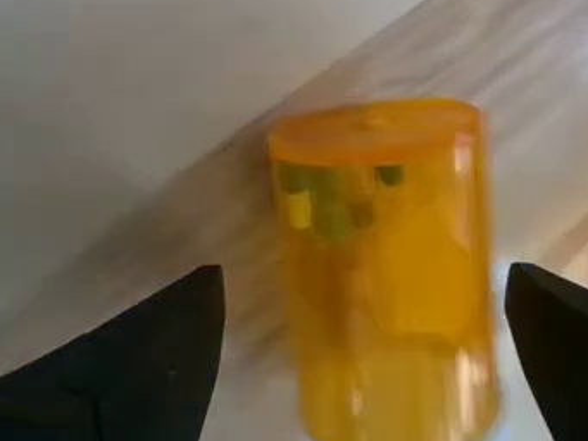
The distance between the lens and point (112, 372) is 6.8 cm.
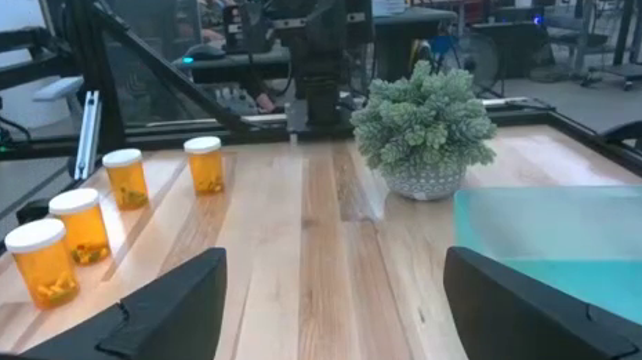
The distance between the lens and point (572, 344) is 6.5 cm.
